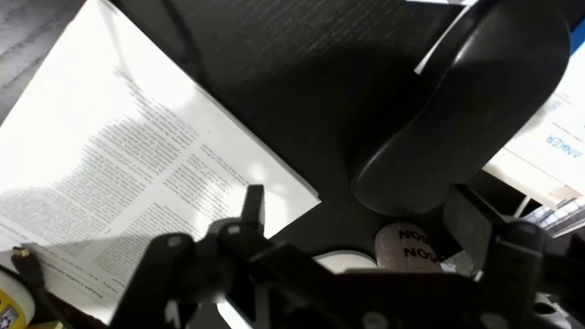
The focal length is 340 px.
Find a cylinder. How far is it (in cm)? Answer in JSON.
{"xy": [404, 251], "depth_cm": 27.4}
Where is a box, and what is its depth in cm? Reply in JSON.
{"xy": [558, 126], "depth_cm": 23.8}
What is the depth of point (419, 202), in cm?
25.2
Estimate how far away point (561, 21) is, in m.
0.190
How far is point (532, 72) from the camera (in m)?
0.202
